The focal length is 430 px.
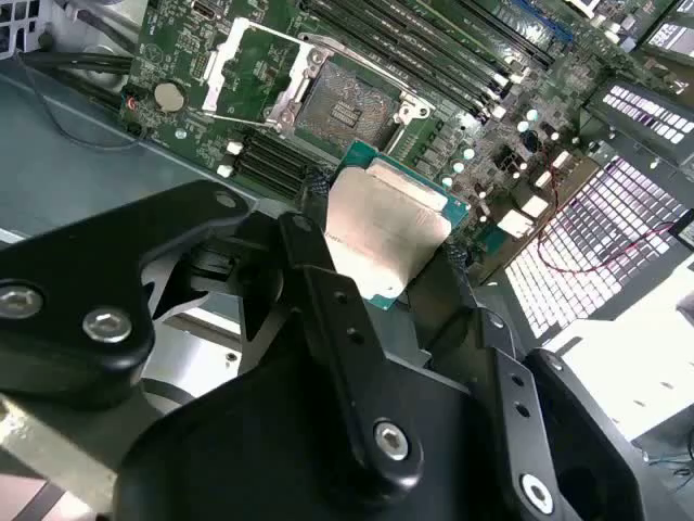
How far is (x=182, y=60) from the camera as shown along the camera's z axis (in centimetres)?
28.8

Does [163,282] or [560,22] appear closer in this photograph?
[163,282]

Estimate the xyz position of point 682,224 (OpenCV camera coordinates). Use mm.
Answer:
(168, -17, 212)

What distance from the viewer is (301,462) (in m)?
0.06

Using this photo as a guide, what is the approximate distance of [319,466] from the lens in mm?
61

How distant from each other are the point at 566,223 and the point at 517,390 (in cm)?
24.7

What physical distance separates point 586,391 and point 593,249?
19.4cm

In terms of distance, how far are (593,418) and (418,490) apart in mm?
52

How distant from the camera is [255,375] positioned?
70mm

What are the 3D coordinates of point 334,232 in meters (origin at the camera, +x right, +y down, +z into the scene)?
(-0.004, -0.009, 0.147)

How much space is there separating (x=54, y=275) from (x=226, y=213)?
0.133 feet

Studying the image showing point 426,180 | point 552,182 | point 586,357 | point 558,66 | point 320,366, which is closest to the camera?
point 320,366

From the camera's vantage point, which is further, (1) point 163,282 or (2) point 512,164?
(2) point 512,164

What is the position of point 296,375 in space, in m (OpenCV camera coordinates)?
(-0.008, 0.020, 0.073)

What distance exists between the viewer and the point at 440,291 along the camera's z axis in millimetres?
141

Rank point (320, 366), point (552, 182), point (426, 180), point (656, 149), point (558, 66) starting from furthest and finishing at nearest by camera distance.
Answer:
point (552, 182), point (558, 66), point (656, 149), point (426, 180), point (320, 366)

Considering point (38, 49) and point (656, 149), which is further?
point (38, 49)

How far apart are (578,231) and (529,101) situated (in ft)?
0.32

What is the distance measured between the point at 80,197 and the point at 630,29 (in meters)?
0.34

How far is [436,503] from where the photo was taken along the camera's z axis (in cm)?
6.4

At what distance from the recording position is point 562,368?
0.11m

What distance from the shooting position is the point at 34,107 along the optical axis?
283 millimetres

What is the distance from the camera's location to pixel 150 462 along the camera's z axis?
52mm
